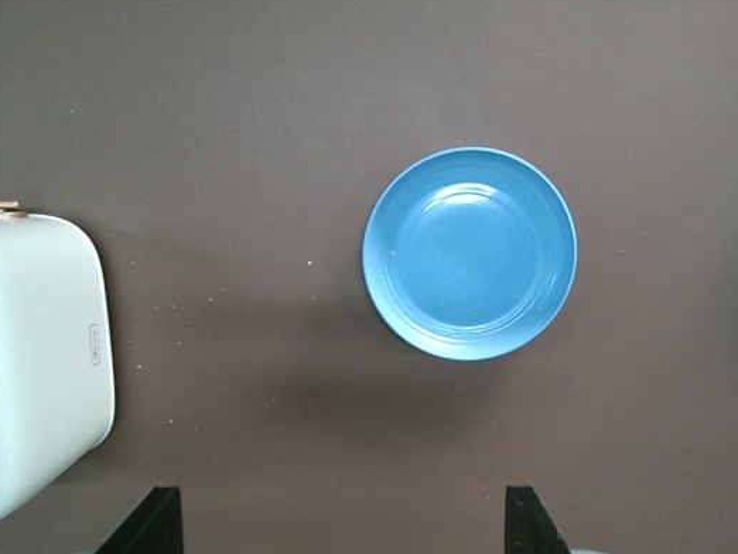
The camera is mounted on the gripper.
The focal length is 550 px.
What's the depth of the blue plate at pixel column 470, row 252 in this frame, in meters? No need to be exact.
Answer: Approx. 0.52 meters.
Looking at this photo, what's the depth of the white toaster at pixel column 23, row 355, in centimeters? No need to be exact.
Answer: Approx. 40 centimeters.
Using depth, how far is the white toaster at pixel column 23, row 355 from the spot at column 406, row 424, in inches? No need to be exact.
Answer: Approx. 13 inches.
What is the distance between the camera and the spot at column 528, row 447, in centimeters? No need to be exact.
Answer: Approx. 56 centimeters.
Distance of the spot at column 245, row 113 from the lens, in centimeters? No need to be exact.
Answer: Approx. 51 centimeters.
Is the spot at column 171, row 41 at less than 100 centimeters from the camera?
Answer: Yes.
